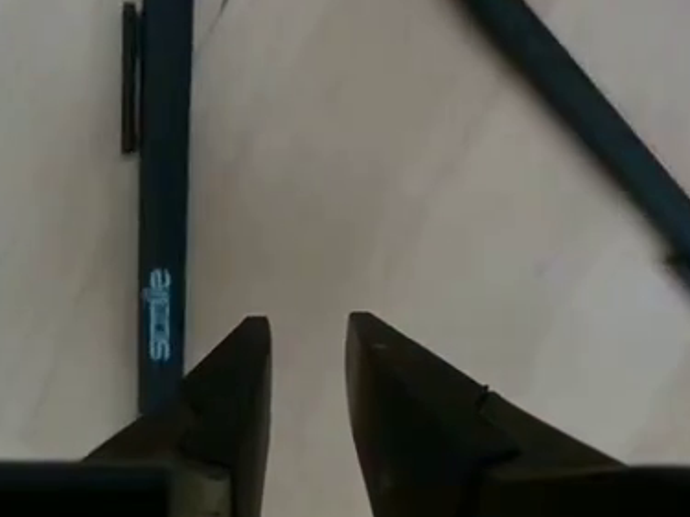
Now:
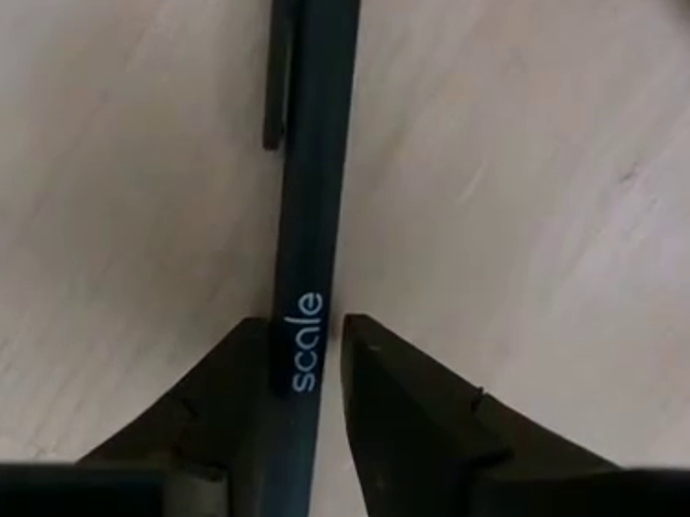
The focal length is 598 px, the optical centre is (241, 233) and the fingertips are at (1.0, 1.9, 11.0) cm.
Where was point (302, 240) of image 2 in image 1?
[158, 230]
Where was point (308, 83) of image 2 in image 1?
[155, 101]
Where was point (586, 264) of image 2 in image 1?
[417, 248]
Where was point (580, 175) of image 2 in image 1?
[403, 174]
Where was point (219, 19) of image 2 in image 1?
[89, 55]
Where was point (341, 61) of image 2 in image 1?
[177, 91]
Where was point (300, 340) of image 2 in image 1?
[153, 311]
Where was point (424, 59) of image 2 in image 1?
[260, 81]
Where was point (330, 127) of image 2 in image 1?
[173, 140]
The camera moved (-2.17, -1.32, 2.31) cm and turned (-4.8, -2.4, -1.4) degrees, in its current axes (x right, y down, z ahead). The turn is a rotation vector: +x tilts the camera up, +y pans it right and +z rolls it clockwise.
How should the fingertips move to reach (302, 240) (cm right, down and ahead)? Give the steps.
In image 1: (158, 230)
Lens distortion: small
Corrected for the turn = (158, 230) rotated by (4.8, 2.4, 1.4) degrees = (184, 178)
Parallax in x = 184 - 302 = -118 px
Pixels from centre = 184 - 241 = -57 px
Depth = (focal length * move right - pixels from centre * move ahead) / parallax = (598 * (-2.17) - (-57) * 2.31) / (-118) = (-1297.66 - (-131.67)) / (-118) = -1165.99 / (-118) = 9.9 cm
Right of the camera = (x - centre x) * depth / focal length = (302 - 241) * 9.9 / 598 = 1.0 cm
Down from the camera = (y - centre y) * depth / focal length = (240 - 233) * 9.9 / 598 = 0.1 cm
Offset = (right, down, depth) - fingertips = (1.0, 0.1, 9.9) - (1.0, 1.9, 11.0) = (0.0, -1.8, -1.1) cm
If I closed now, would that point be between the fingertips? no
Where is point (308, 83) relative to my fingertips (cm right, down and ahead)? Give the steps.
In image 1: (155, 101)
Lens distortion: small
Corrected for the turn = (155, 101) rotated by (4.8, 2.4, 1.4) degrees = (183, 46)
Parallax in x = 183 - 308 = -125 px
Pixels from centre = 183 - 241 = -58 px
Depth = (focal length * move right - pixels from centre * move ahead) / parallax = (598 * (-2.17) - (-58) * 2.31) / (-125) = (-1297.66 - (-133.98)) / (-125) = -1163.68 / (-125) = 9.3 cm
Right of the camera = (x - centre x) * depth / focal length = (308 - 241) * 9.3 / 598 = 1.0 cm
Down from the camera = (y - centre y) * depth / focal length = (83 - 233) * 9.3 / 598 = -2.3 cm
Offset = (right, down, depth) - fingertips = (1.0, -2.3, 9.3) - (1.0, 1.9, 11.0) = (0.0, -4.2, -1.7) cm
If I closed now, would that point be between the fingertips? no
